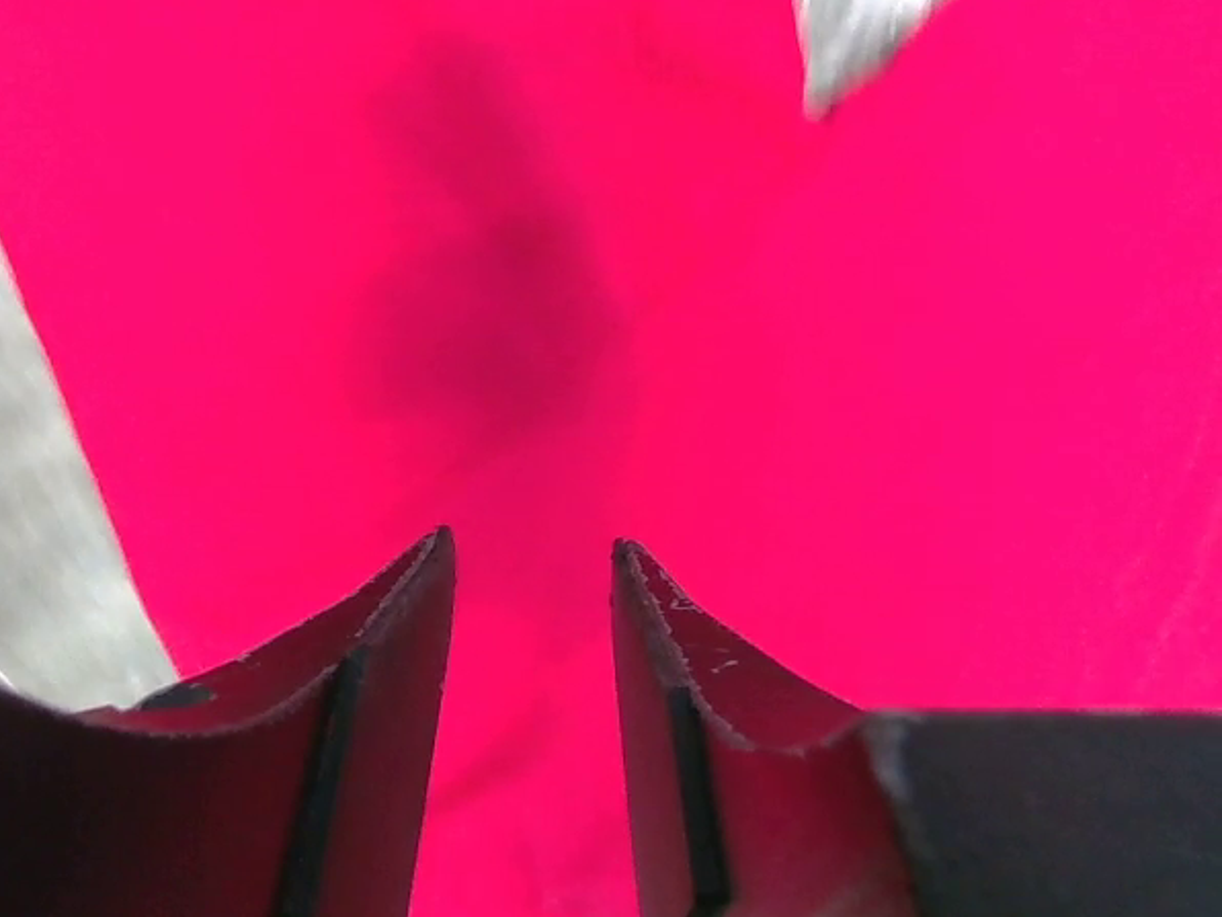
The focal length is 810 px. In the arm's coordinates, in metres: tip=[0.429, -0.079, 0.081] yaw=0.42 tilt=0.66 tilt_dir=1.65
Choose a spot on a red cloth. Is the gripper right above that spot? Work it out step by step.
Red cloth: at (491, 249)
Where the gripper would land: (480, 463)
Error right in the image: about 0.003 m
Error up in the image: about 0.053 m
Image right, in the arm's axes = (cos(yaw), sin(yaw)) = (cos(0.42), sin(0.42)) = (0.913, 0.408)
Image up, in the arm's axes = (-sin(yaw), cos(yaw)) = (-0.408, 0.913)
Move = error right * image right + error up * image up = 0.003 * (0.913, 0.408) + 0.053 * (-0.408, 0.913) = (-0.019, 0.050) m
New position = tip + move = (0.429, -0.079) + (-0.019, 0.050) = (0.410, -0.029) m
Distance to move = sqrt((-0.019)^2 + 0.050^2) = 0.053 m
Lined up (within 0.02 m)? 0.053 >= 0.02, so no
